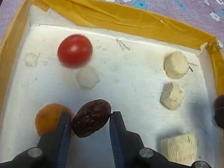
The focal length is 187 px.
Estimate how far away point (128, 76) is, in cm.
18.6
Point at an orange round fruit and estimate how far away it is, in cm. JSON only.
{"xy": [48, 118], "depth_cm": 12.6}
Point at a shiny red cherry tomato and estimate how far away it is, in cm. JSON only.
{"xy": [74, 50], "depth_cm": 16.1}
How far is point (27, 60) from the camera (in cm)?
17.3
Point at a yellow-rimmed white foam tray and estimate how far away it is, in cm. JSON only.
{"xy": [2, 69], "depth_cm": 13.4}
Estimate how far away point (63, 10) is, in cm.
17.9
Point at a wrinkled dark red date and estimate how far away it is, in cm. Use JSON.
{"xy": [92, 118], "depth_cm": 11.3}
